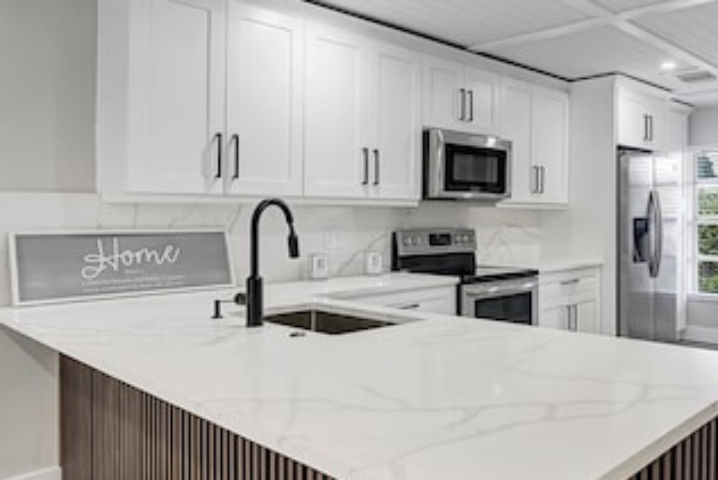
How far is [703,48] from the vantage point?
12.7 ft

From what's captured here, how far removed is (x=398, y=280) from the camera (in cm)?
366

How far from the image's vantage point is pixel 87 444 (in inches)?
114

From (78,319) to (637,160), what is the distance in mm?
3965

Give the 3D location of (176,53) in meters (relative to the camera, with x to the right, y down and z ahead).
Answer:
(-0.75, -0.81, 3.05)

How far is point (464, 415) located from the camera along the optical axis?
47.5 inches

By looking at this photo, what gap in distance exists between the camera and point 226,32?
10.4 feet

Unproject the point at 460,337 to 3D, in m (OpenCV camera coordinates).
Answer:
(0.30, 0.28, 1.93)

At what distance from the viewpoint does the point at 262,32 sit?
10.8 ft

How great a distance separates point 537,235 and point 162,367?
4.06 m

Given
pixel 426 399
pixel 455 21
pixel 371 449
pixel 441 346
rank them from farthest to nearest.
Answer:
pixel 455 21 > pixel 441 346 > pixel 426 399 > pixel 371 449

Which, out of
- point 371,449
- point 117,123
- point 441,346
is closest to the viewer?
point 371,449

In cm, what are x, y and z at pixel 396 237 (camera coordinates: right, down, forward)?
(26, -2, 423)

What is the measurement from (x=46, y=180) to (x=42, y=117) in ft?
0.88

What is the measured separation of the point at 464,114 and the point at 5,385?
276cm

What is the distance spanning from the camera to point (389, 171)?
3.85m

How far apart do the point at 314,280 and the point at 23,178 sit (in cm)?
145

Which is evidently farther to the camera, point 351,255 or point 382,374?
point 351,255

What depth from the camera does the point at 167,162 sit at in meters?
3.05

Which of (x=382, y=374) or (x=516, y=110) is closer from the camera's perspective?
(x=382, y=374)

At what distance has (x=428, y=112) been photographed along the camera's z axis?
13.3 ft

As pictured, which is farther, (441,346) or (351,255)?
(351,255)

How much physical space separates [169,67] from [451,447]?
2.44 meters
